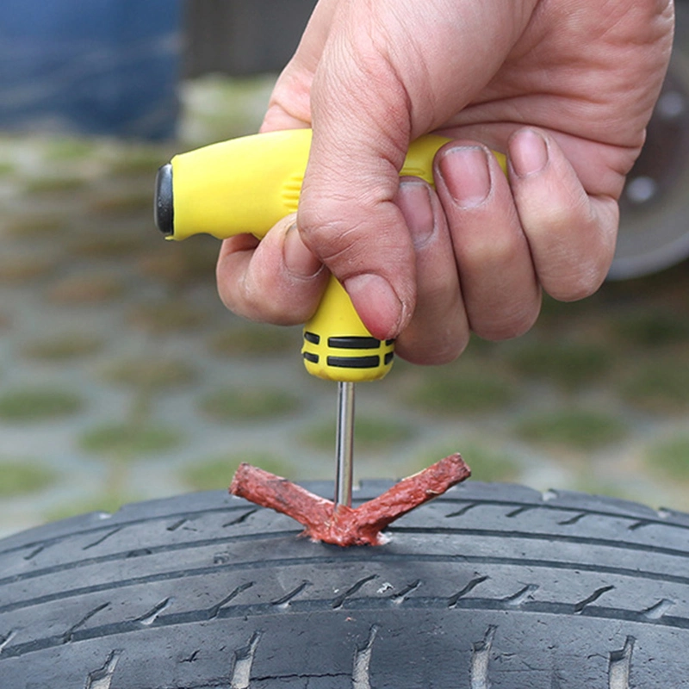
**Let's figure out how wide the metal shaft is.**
4 millimetres.

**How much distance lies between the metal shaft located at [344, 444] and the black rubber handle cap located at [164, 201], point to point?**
77 millimetres.

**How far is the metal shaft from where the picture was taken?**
395 millimetres.

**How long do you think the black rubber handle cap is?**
18 millimetres.

